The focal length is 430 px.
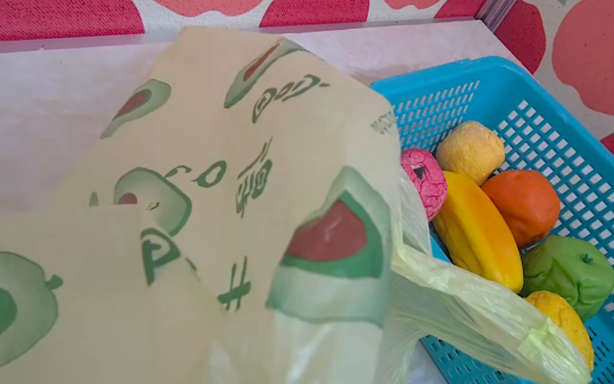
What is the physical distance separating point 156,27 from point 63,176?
22.9 centimetres

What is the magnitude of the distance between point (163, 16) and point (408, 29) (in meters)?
0.360

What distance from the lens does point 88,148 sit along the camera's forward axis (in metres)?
0.363

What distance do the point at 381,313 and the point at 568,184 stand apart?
0.424m

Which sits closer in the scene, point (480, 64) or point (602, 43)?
point (480, 64)

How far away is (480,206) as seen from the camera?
41.1 cm

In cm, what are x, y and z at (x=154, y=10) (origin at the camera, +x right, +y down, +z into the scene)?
(-17.5, -19.3, 47.9)

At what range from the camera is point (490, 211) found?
409 mm

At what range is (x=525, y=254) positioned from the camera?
41.5 centimetres

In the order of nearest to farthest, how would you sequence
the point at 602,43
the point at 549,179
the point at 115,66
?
1. the point at 115,66
2. the point at 549,179
3. the point at 602,43

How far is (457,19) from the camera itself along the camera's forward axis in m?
0.770

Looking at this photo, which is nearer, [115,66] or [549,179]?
[115,66]

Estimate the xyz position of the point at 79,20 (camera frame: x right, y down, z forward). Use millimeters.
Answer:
(-243, -171, 445)

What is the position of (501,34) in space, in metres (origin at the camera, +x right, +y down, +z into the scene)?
(0.356, -0.273, 0.800)

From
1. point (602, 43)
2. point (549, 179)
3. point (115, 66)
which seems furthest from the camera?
point (602, 43)

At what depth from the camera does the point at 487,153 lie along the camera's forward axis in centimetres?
43.9

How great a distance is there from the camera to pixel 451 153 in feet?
1.467

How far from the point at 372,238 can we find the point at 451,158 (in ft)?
1.218

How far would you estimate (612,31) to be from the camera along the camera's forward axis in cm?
65.0

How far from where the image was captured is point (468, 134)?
44.5 cm

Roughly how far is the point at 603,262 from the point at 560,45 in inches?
18.41

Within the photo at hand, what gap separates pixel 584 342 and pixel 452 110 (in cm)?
23.0
